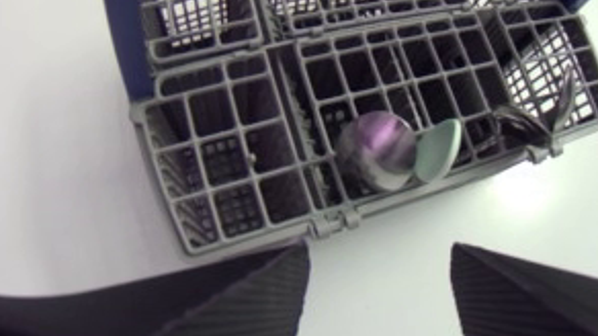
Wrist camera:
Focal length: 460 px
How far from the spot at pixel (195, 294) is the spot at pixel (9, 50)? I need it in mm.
approximately 326 millimetres
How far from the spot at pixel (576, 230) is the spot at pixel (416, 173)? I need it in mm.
approximately 213 millimetres
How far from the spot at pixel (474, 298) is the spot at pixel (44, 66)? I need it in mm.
approximately 320 millimetres
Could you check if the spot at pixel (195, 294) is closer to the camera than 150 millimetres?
yes
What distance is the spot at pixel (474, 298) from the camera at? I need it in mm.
approximately 93 millimetres
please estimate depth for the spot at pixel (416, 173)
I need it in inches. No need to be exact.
approximately 7 inches
